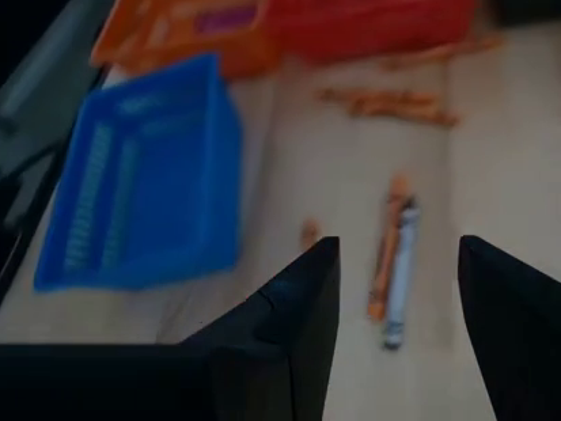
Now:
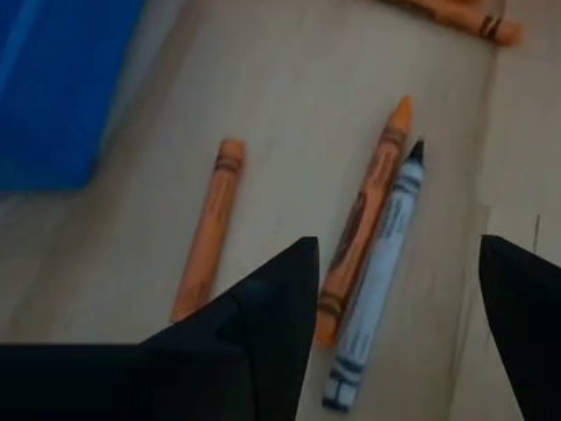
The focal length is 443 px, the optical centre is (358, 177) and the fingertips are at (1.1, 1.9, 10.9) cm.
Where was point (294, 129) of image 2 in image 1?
[340, 206]
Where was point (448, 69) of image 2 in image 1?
[421, 149]
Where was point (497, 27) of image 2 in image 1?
[445, 117]
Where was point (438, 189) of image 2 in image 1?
[427, 221]
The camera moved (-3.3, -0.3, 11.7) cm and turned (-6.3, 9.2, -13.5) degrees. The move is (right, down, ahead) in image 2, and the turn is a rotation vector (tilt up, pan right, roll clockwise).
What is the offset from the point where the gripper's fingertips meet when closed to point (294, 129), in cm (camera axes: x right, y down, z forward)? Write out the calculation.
Match in image 1: (340, 206)
Lens distortion: small
Corrected for the turn = (340, 206) rotated by (6.3, -9.2, 13.5) degrees = (268, 144)
Shift in x = 268 - 294 = -26 px
Pixels from centre = 268 - 358 = -90 px
Depth = (focal length * move right - pixels from centre * move ahead) / shift = (443 * (-3.3) - (-90) * 11.7) / (-26) = (-1461.9 - (-1053)) / (-26) = -408.9 / (-26) = 15.7 cm
Right of the camera = (x - centre x) * depth / focal length = (294 - 358) * 15.7 / 443 = -2.3 cm
Down from the camera = (y - centre y) * depth / focal length = (129 - 177) * 15.7 / 443 = -1.7 cm
From the fingertips = (right, down, depth) - fingertips = (-2.3, -1.7, 15.7) - (1.1, 1.9, 10.9) = (-3.4, -3.6, 4.8) cm
If I closed now, would that point be between the fingertips? no
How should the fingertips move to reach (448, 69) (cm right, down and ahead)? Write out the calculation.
Match in image 1: (421, 149)
Lens distortion: small
Corrected for the turn = (421, 149) rotated by (6.3, -9.2, 13.5) degrees = (361, 108)
Shift in x = 361 - 448 = -87 px
Pixels from centre = 361 - 358 = 3 px
Depth = (focal length * move right - pixels from centre * move ahead) / shift = (443 * (-3.3) - 3 * 11.7) / (-87) = (-1461.9 - 35.1) / (-87) = -1497 / (-87) = 17.2 cm
Right of the camera = (x - centre x) * depth / focal length = (448 - 358) * 17.2 / 443 = 3.5 cm
Down from the camera = (y - centre y) * depth / focal length = (69 - 177) * 17.2 / 443 = -4.2 cm
From the fingertips = (right, down, depth) - fingertips = (3.5, -4.2, 17.2) - (1.1, 1.9, 10.9) = (2.4, -6.1, 6.3) cm
If I closed now, would that point be between the fingertips? no
